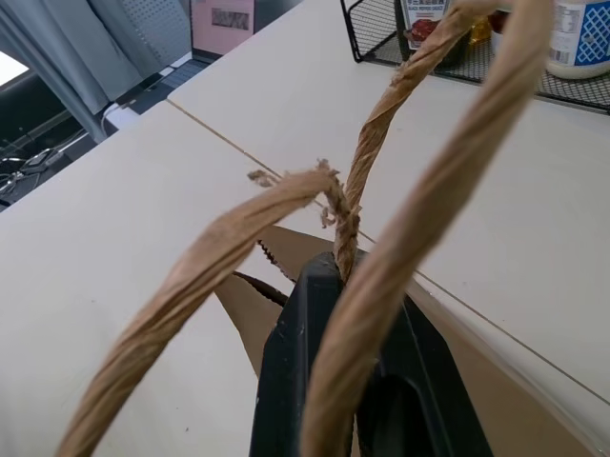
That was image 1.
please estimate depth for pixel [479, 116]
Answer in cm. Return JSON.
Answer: {"estimate_cm": 7.7}
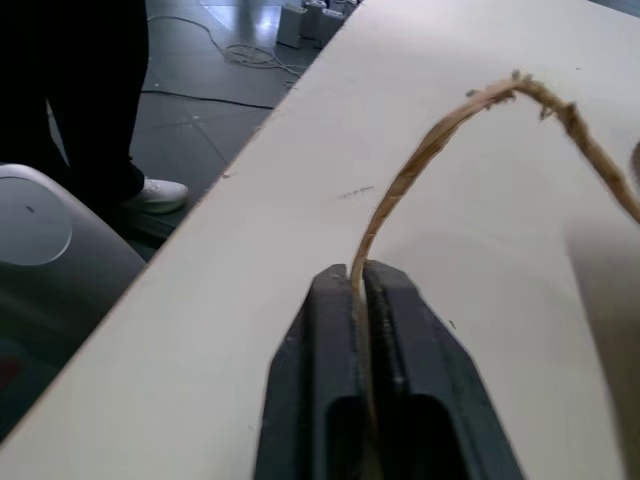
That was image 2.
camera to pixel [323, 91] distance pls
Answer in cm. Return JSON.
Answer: {"estimate_cm": 19.7}
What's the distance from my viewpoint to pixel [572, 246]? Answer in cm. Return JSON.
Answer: {"estimate_cm": 15.1}
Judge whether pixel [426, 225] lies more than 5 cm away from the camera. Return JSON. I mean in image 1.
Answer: {"estimate": true}
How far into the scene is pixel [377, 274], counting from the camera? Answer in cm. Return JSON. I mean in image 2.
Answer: {"estimate_cm": 8.5}
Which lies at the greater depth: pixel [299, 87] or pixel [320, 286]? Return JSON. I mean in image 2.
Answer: {"estimate": "pixel [299, 87]"}
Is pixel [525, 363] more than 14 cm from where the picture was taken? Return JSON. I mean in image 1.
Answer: {"estimate": true}
